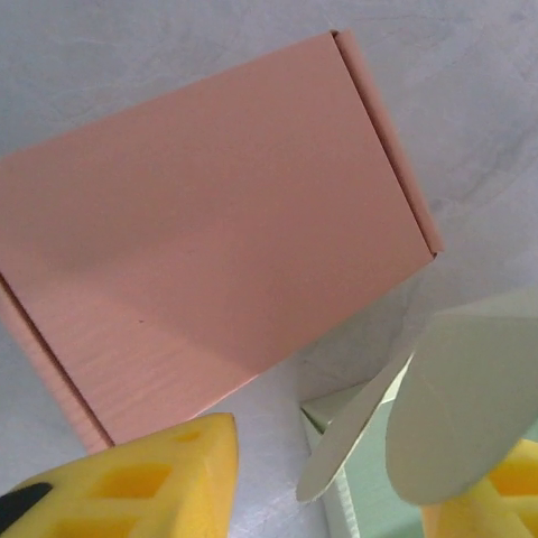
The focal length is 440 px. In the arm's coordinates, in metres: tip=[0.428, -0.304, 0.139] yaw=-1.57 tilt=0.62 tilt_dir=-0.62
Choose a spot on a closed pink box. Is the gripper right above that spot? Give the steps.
Closed pink box: at (194, 213)
Going straight down, the gripper lands at: (247, 376)
Error right in the picture ≈ -0.019 m
Error up in the picture ≈ 0.057 m
Picture right, in the arm's axes = (cos(yaw), sin(yaw)) = (cos(-1.57), sin(-1.57)) = (0.001, -1.000)
Picture up, in the arm's axes = (-sin(yaw), cos(yaw)) = (1.000, 0.001)
Move = error right × picture right + error up × picture up = -0.019 × (0.001, -1.000) + 0.057 × (1.000, 0.001) = (0.057, 0.019) m
Goal = tip + move = (0.428, -0.304) + (0.057, 0.019) = (0.485, -0.285) m
Length of the move = √(0.057² + 0.019²) = 0.060 m
Lined up (within 0.02 m)? 0.060 ≥ 0.02, so no
